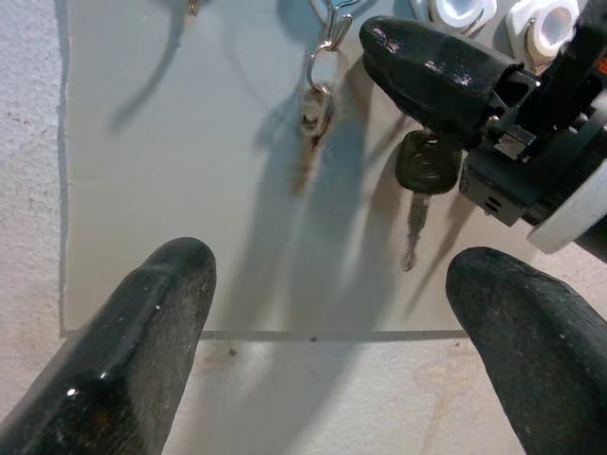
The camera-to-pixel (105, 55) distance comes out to 16.5 cm.
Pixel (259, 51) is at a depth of 18.0 cm.
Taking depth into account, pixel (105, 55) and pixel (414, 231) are 18.6 cm apart.
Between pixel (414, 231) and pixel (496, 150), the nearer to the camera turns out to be pixel (496, 150).
